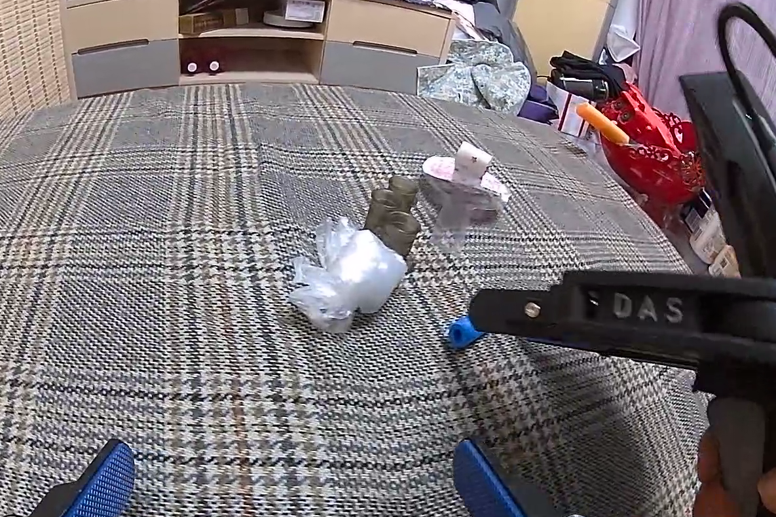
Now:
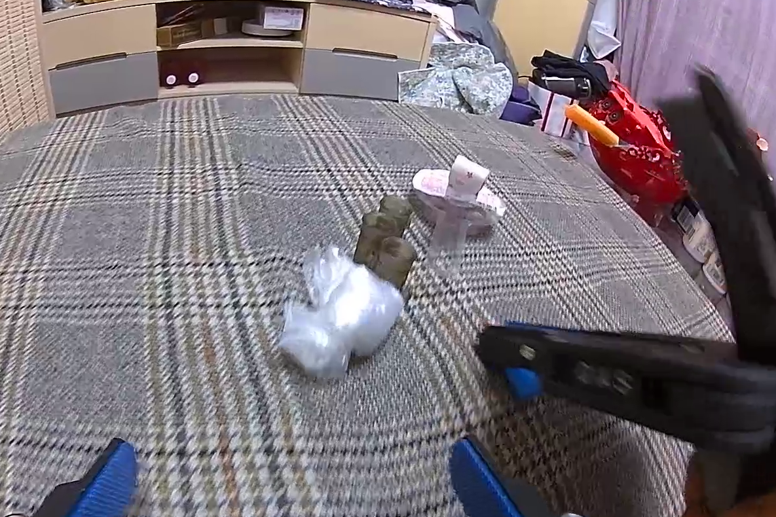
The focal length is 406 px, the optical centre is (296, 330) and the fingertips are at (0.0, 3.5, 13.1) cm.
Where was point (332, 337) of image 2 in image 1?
[338, 291]
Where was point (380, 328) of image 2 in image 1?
[383, 287]
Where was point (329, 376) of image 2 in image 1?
[335, 331]
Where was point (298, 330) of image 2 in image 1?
[306, 285]
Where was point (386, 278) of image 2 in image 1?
[391, 247]
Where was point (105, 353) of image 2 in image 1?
[127, 307]
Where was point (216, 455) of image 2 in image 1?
[227, 400]
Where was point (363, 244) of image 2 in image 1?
[371, 218]
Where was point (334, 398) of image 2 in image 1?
[338, 354]
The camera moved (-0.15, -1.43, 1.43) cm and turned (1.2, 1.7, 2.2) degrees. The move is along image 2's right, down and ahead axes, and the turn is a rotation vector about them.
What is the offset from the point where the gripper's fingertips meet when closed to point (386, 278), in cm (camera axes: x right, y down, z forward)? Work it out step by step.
Same point in image 1: (391, 247)
Lens distortion: too large to triangulate
Estimated depth ≈ 17.9 cm
Right of the camera = (x − centre x) × depth ÷ focal length = (386 − 296) × 17.9 ÷ 406 = 4.0 cm
Down from the camera = (y − centre y) × depth ÷ focal length = (278 − 330) × 17.9 ÷ 406 = -2.3 cm
From the fingertips = (right, down, depth) − fingertips = (4.0, -2.3, 17.9) − (0.0, 3.5, 13.1) = (4.0, -5.8, 4.8) cm
Between the fingers? no
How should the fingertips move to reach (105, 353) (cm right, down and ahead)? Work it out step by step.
Same point in image 1: (127, 307)
Lens distortion: too large to triangulate
Estimated depth ≈ 16.9 cm
Right of the camera ≈ -8.7 cm
Down from the camera ≈ 1.0 cm
From the fingertips = (right, down, depth) − fingertips = (-8.7, 1.0, 16.9) − (0.0, 3.5, 13.1) = (-8.7, -2.5, 3.8) cm
Between the fingers? no
